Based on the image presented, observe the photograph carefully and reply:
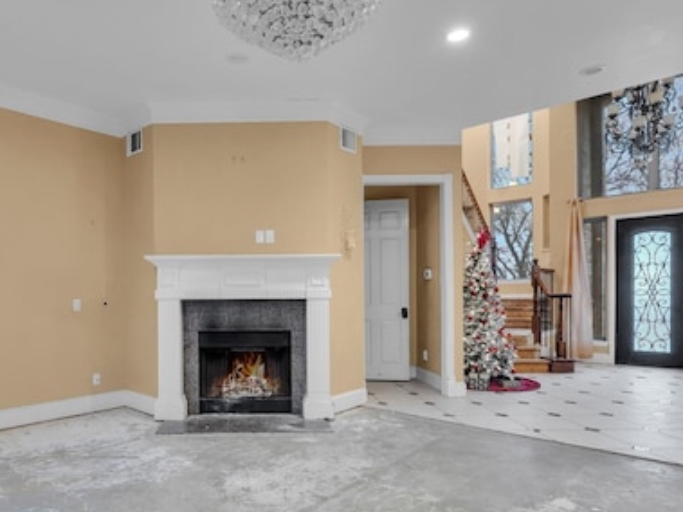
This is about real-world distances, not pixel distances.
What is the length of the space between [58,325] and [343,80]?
3608 mm

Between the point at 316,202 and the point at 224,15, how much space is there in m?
2.58

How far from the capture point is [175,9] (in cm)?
331

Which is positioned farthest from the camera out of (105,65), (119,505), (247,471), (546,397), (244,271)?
(546,397)

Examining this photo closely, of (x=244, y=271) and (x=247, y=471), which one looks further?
(x=244, y=271)

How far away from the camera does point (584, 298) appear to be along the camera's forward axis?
9154 millimetres

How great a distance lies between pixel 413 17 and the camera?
3708mm

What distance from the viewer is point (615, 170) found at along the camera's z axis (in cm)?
945

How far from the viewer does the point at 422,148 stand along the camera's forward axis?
6.27 m

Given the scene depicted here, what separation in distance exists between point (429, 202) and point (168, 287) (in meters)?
3.65

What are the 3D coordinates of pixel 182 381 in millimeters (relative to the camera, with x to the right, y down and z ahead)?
(-1590, 1251, 4558)

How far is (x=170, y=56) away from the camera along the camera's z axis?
12.7 feet

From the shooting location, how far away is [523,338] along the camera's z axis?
9090 mm

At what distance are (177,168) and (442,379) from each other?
13.1 feet

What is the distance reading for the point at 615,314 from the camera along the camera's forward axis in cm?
906

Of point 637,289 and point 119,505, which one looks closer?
point 119,505

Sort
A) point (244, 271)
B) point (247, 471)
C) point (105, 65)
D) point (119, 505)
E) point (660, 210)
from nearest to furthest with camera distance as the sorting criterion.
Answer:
1. point (119, 505)
2. point (247, 471)
3. point (105, 65)
4. point (244, 271)
5. point (660, 210)

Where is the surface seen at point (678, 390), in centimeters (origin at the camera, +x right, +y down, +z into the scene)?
(404, 171, 676)

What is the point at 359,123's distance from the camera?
5.59 m

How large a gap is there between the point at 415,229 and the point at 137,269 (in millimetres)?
3882

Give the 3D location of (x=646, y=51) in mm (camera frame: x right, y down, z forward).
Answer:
(2331, -1585, 4560)

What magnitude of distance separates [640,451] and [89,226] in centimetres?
532

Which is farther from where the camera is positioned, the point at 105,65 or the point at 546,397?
the point at 546,397
